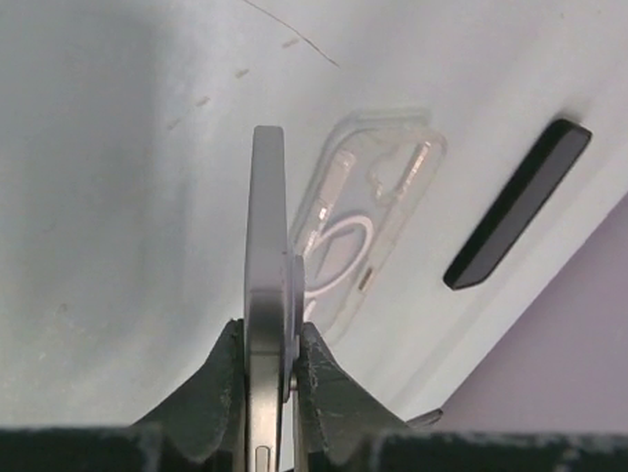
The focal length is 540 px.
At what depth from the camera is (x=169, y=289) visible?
20.6 centimetres

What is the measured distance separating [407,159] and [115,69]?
0.542 feet

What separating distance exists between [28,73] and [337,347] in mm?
273

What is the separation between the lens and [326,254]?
0.273m

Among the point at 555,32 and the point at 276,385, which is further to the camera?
the point at 555,32

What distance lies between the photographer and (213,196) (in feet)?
0.632

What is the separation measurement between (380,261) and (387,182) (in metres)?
0.064

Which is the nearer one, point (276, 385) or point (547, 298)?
point (276, 385)

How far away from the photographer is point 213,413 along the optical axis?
78mm

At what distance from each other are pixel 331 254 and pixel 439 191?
8.5 cm

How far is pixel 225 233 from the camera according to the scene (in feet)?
0.689

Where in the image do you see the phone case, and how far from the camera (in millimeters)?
(371, 211), 278 millimeters

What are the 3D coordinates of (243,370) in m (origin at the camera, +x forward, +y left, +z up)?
(0.101, 0.014, -0.026)

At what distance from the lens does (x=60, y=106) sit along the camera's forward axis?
0.436 ft

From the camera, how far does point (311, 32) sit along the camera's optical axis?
7.00 inches

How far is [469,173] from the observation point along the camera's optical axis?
33.4 centimetres

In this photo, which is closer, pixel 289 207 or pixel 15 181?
pixel 15 181

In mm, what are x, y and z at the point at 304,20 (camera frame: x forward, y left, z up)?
(173, 3, 68)
